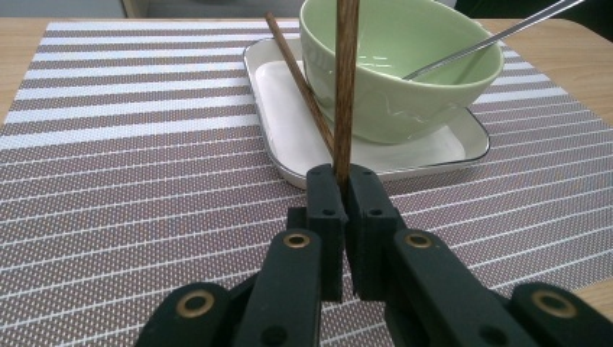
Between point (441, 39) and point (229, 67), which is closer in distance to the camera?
point (441, 39)

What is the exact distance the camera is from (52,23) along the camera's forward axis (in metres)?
0.260

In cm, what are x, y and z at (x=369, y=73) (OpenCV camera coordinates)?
(3.0, -4.8, 15.0)

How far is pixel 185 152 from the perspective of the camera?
19.2cm

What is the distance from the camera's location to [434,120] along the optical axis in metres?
0.178

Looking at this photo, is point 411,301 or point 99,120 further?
point 99,120

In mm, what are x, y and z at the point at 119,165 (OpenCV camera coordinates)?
(-108, -5, 179)

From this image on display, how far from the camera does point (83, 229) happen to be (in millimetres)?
153

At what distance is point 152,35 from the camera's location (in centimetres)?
26.9

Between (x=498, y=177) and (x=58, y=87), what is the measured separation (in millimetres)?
308

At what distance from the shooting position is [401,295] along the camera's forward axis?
7.2cm

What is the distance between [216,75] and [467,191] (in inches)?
7.89

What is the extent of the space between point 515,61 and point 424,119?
23.7 centimetres

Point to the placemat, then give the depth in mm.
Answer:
(143, 145), 191 mm

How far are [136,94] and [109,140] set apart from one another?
4.6 centimetres

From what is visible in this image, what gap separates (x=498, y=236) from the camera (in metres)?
0.183

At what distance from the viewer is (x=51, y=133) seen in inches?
7.37

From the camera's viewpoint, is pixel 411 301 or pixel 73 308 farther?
pixel 73 308
